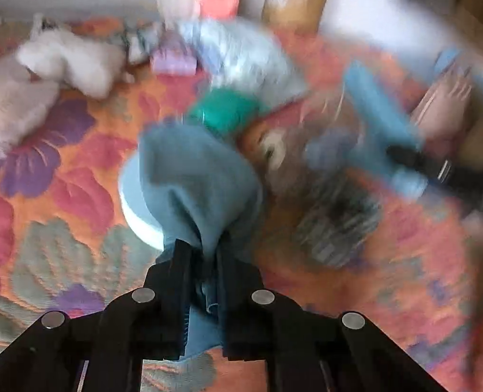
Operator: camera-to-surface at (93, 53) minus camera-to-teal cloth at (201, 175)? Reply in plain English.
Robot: In this image, the surface at (93, 53) is behind the teal cloth at (201, 175) by roughly 46 mm.
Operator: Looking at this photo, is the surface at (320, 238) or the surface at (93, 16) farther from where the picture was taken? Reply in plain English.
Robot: Checking the surface at (320, 238) against the surface at (93, 16), the farther from the camera turns out to be the surface at (93, 16).
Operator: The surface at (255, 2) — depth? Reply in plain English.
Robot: From where the picture was taken, the surface at (255, 2) is about 406 mm away.
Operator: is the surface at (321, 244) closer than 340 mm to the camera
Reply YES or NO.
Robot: YES.
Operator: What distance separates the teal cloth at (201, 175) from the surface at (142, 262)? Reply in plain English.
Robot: Between the teal cloth at (201, 175) and the surface at (142, 262), the distance is 55 mm.
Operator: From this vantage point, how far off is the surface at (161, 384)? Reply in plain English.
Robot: In camera coordinates, the surface at (161, 384) has a depth of 110 mm.
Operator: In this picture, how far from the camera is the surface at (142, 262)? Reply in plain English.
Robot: Along the camera's viewing axis, the surface at (142, 262) is 143 mm out.
